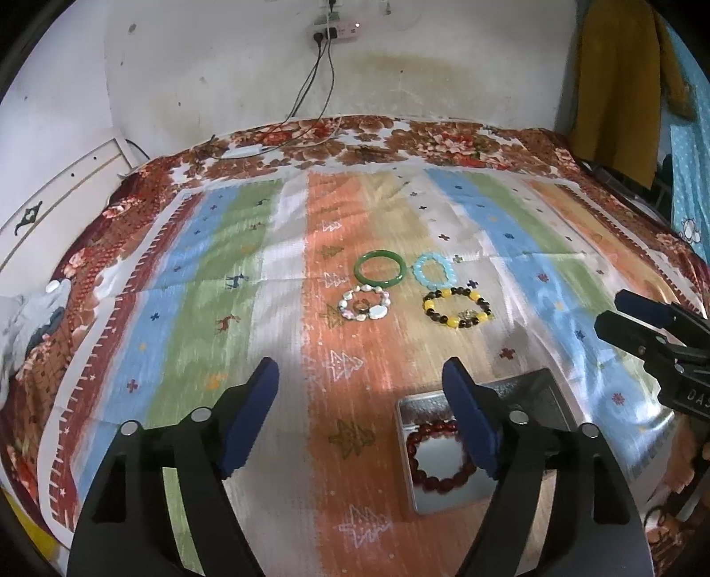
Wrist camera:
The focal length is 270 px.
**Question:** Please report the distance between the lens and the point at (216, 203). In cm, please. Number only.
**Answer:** 57.3

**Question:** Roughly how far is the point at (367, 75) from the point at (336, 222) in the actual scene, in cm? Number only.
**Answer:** 75.2

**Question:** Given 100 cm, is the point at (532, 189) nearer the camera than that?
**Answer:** yes

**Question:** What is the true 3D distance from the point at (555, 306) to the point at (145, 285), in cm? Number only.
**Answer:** 66.9

